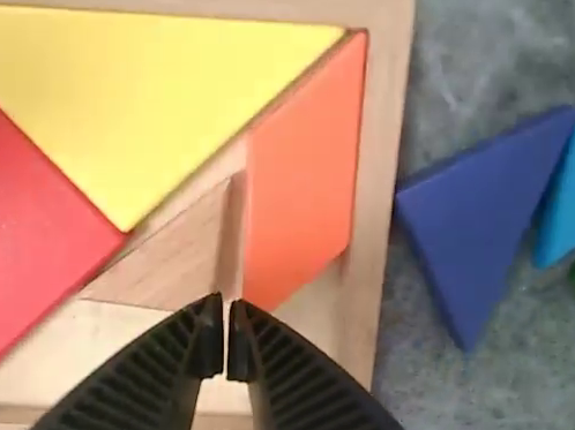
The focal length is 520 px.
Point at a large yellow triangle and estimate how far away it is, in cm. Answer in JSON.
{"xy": [133, 96], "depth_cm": 12.1}
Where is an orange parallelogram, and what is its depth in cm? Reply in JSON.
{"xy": [301, 176], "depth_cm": 12.5}
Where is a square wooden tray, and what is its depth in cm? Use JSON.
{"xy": [389, 159], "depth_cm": 12.4}
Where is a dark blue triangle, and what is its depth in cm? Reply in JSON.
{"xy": [472, 228], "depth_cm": 12.7}
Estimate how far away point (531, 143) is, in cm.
12.3
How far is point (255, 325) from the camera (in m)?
0.113
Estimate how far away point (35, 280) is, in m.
0.131
